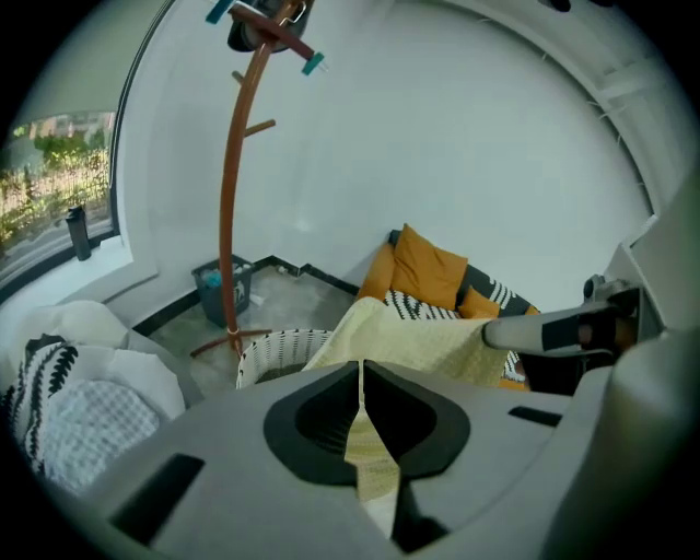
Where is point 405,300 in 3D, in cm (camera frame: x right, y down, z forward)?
(25.0, 10.7, 78.8)

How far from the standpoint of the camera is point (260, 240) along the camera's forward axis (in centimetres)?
100.1

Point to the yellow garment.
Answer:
[421, 343]

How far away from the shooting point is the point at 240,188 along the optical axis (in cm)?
66.5

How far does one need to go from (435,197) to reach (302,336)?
3.458ft

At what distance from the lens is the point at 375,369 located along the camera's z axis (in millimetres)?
89

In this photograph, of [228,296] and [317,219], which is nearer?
[228,296]

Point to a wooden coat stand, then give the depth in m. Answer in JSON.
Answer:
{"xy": [231, 185], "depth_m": 0.259}

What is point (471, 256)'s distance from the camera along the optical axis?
3.276 ft

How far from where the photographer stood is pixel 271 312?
898 mm

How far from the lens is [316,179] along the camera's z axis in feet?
3.320

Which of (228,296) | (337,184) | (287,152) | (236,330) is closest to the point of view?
(228,296)

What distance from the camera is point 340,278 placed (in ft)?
4.170

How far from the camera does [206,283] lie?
53.3 centimetres

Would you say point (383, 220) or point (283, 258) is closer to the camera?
point (383, 220)

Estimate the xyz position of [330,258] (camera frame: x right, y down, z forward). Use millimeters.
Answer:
(-176, -149, 1223)

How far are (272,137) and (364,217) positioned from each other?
0.717 m

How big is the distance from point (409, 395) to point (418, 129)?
126.1 cm

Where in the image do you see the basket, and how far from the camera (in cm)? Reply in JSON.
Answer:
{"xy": [269, 356], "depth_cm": 39.4}

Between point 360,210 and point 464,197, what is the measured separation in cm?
68.2
